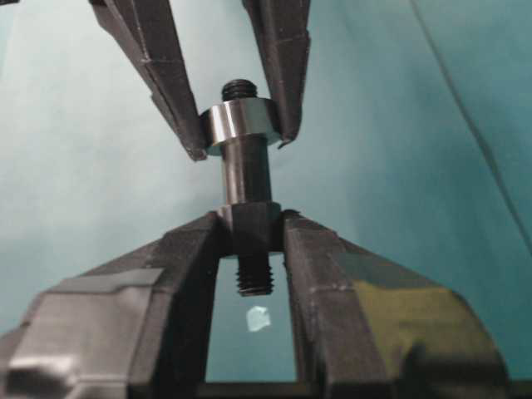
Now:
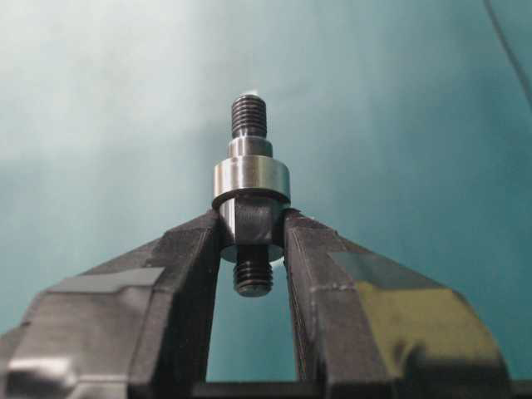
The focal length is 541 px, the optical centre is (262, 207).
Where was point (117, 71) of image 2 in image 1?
[108, 150]
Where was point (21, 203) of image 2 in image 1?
[18, 275]
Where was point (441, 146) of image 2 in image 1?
[406, 207]
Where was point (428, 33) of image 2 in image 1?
[390, 106]
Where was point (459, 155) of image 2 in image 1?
[422, 215]
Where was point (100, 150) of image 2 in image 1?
[93, 224]
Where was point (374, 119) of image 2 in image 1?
[344, 185]
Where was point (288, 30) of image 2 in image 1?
hidden
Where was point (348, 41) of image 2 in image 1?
[318, 116]
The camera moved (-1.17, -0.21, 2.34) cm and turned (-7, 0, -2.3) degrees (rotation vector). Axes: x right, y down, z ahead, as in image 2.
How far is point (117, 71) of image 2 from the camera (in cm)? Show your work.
In image 1: (108, 150)
Lens distortion: small
Without the rotation = (108, 150) rotated by (7, 0, 2.3) degrees = (109, 76)
Shift in x = 109 - 117 = -8 px, too small to triangulate
Depth by eye: about 34.7 cm
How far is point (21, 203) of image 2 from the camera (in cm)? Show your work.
In image 1: (18, 275)
Lens distortion: small
Without the rotation = (18, 275) rotated by (7, 0, 2.3) degrees = (18, 199)
Shift in y = 199 - 203 = -4 px, too small to triangulate
Depth by eye: about 30.9 cm
